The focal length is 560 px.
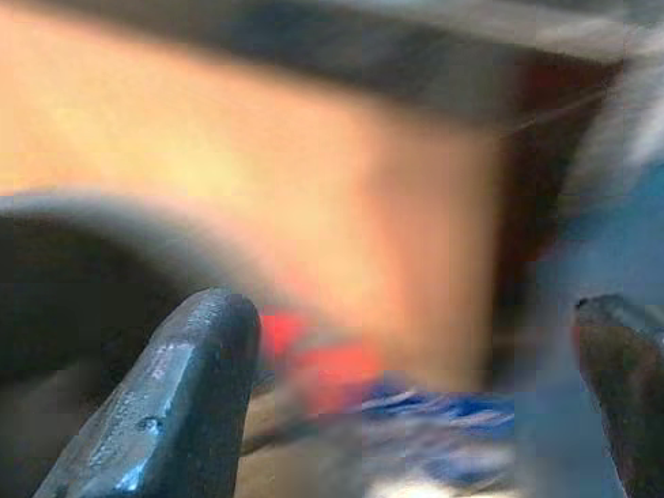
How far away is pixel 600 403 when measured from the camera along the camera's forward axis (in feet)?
0.295

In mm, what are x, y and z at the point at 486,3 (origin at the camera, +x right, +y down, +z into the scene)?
(94, -149, 333)

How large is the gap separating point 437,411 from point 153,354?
0.833 metres

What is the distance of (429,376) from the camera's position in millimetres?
842

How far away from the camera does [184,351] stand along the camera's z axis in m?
0.074

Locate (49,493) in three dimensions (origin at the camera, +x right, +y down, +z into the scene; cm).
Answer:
(-3.0, 2.6, 5.9)

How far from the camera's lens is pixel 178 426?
6.4cm

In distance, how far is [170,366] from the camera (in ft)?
0.232

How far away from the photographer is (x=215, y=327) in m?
0.083

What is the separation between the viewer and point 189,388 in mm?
69

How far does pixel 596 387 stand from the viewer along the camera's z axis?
3.60 inches

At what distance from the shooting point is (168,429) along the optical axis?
63 mm

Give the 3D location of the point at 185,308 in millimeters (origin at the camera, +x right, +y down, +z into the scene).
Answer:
(-24, 10, 93)
